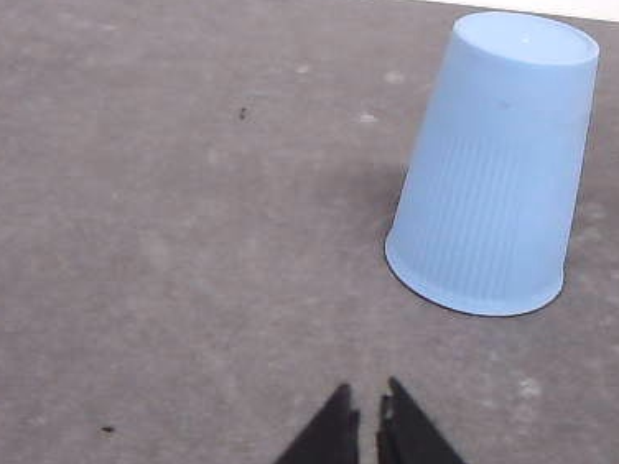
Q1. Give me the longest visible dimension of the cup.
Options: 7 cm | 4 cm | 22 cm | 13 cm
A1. 13 cm

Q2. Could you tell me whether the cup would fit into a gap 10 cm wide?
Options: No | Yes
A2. Yes

